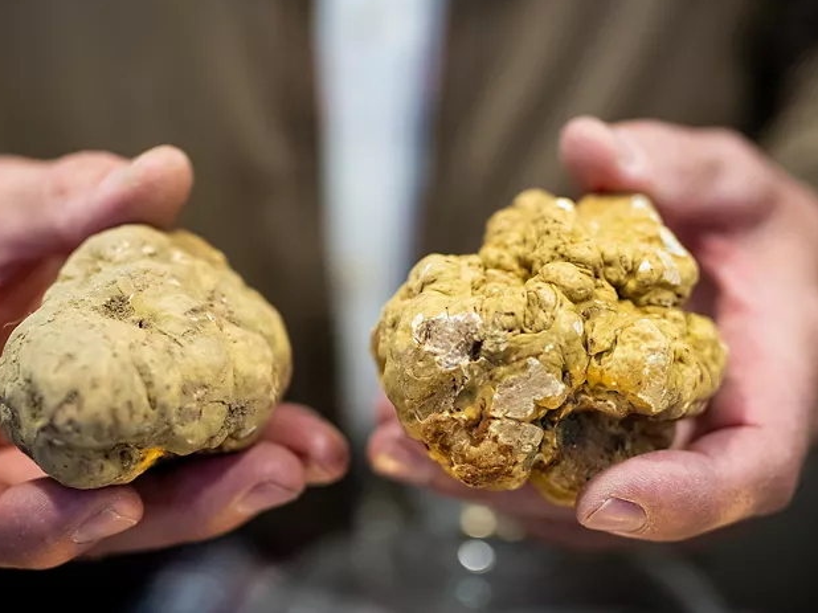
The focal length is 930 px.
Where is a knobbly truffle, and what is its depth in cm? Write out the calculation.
Position in the image: (549, 346)
Edge pixels: (393, 401), (698, 277)
Span in pixels = √((698 − 393)² + (401 − 277)²) = 329 px
True span ≈ 9.9 cm
Depth = focal length × true span ÷ span in pixels = 930 × 9.9 ÷ 329 = 28.0 cm
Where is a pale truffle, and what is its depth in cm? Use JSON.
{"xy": [138, 360], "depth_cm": 25.9}
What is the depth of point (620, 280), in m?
0.293
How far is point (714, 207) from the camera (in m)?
0.362
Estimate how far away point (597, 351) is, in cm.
27.8
